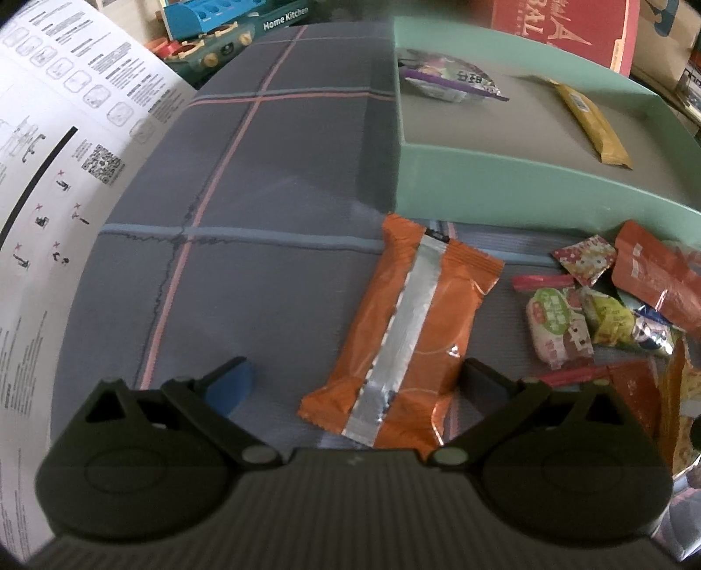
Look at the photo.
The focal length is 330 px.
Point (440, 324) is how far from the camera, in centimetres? Close to 14.1 centimetres.
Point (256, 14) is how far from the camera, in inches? Roughly 22.6 inches from the viewpoint.
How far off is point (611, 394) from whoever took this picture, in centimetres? Point (611, 394) sits about 7.0 centimetres away.
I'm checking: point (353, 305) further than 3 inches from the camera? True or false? True.
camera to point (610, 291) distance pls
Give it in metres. Estimated at 0.162 metres.
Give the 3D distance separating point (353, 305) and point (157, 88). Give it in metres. Roughly 0.463 metres in a straight line.
